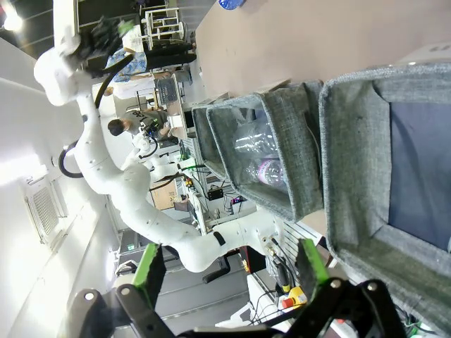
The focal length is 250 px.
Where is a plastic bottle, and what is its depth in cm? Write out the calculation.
Pixel: (254, 140)
Edge pixels: (254, 121), (256, 157)
Span in pixels = √((256 - 254)² + (157 - 121)²) = 36 px
Real span ≈ 8.2 cm
Distance from the camera = focal length × real span / span in pixels = 250 × 8.2 / 36 = 56.9 cm
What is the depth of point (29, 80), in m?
2.53
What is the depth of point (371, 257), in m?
0.28
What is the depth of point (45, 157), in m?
2.85
